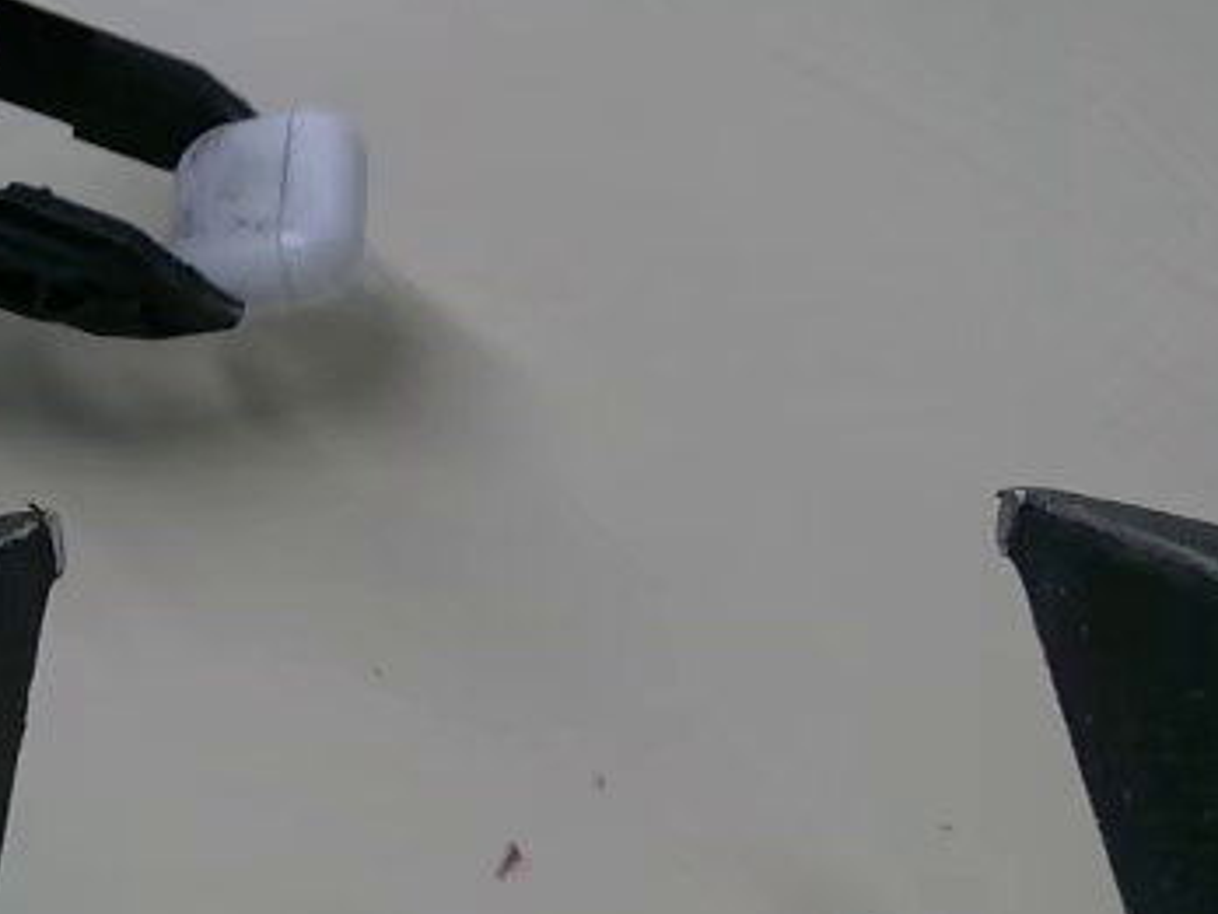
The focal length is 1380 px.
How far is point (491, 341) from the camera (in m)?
0.331
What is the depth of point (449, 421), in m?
0.314
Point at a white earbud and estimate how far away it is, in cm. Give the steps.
Pixel: (267, 222)
Edges: (176, 210), (362, 210)
Size in pixels = 362 - 176 = 186 px
Physical size: about 4.1 cm
Distance from the camera = focal length * physical size / size in pixels = 1380 * 4.1 / 186 = 30.4 cm
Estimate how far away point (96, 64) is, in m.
0.318
